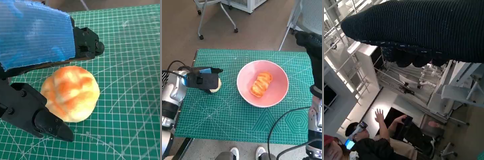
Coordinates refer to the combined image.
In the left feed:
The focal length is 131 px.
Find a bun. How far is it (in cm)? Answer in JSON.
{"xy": [70, 93], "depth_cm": 14.8}
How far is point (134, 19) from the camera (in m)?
0.266
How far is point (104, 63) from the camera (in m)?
0.224
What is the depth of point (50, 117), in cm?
9.8
